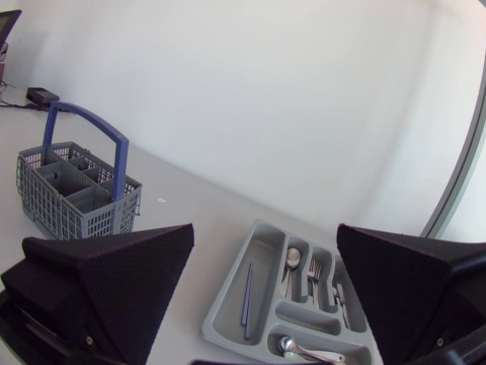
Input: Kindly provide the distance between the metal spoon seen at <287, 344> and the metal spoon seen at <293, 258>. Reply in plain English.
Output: 25.3 centimetres
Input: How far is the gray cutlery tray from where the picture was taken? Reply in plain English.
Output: 30.1 centimetres, roughly.
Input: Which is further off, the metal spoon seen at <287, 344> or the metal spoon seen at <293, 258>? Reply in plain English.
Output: The metal spoon seen at <293, 258> sits farther back.
